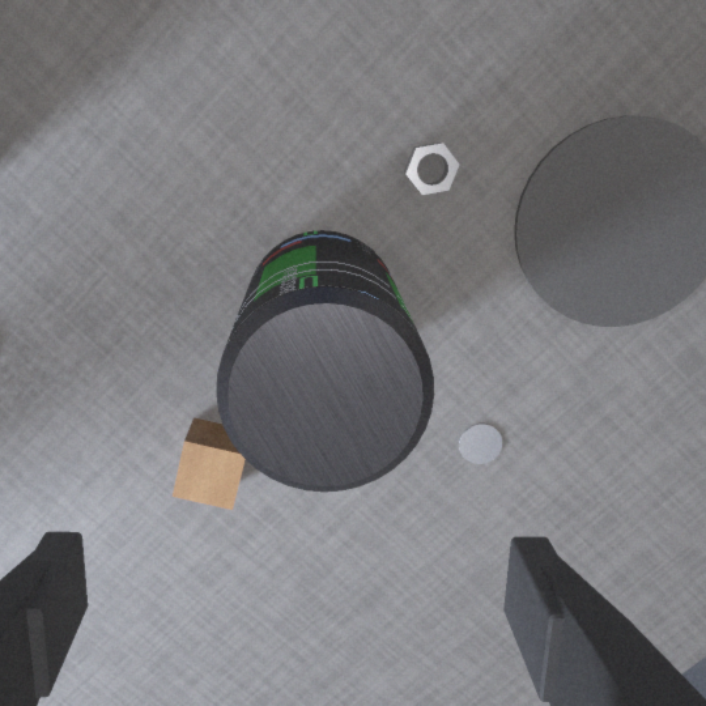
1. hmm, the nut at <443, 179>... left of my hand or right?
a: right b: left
a
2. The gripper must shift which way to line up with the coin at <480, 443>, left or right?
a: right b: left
a
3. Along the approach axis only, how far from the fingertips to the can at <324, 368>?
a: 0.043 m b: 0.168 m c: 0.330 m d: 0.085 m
d
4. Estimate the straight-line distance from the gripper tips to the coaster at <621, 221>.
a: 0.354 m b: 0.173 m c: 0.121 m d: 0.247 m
d
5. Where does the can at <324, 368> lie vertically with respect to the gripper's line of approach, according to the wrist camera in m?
up: 0.013 m
